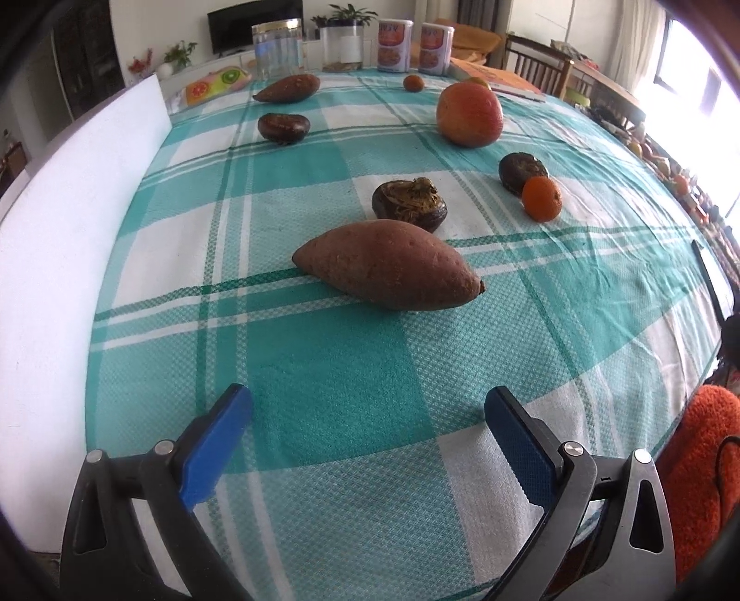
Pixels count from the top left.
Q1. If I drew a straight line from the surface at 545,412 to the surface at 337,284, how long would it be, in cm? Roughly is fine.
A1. 12 centimeters.

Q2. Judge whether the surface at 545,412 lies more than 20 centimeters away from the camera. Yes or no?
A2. No.

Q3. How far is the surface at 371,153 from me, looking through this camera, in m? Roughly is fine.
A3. 0.21 meters.

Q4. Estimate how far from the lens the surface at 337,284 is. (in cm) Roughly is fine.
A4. 13 centimeters.

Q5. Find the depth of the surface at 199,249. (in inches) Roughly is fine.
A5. 6 inches.

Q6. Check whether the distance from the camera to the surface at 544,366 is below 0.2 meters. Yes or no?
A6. Yes.

